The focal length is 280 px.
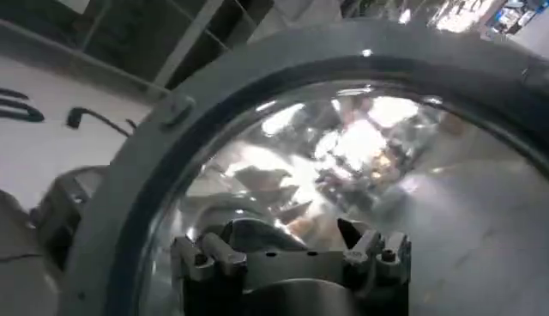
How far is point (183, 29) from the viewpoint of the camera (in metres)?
4.204

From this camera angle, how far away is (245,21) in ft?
17.884

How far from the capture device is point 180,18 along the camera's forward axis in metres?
4.072

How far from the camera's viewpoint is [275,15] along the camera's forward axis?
228.05 inches

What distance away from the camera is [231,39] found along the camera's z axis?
18.029ft
